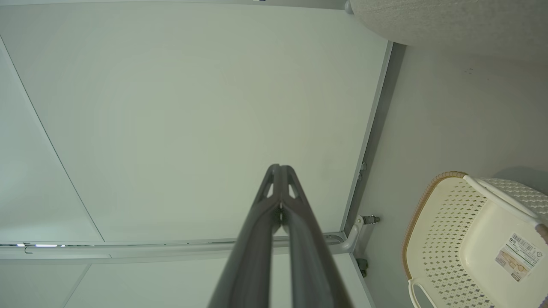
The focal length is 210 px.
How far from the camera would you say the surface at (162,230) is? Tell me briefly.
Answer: Roughly 97.6 cm from the viewpoint.
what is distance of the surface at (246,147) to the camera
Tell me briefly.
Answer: About 79.6 cm.
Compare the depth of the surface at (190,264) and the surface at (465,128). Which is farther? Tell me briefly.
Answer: It would be the surface at (190,264).
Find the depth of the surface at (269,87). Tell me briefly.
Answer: Its depth is about 69.6 cm.
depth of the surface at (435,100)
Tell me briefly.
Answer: The surface at (435,100) sits about 56.8 cm away.
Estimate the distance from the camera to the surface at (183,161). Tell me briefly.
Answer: It's 80.3 cm away.
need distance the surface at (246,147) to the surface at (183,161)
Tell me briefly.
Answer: roughly 25.1 cm
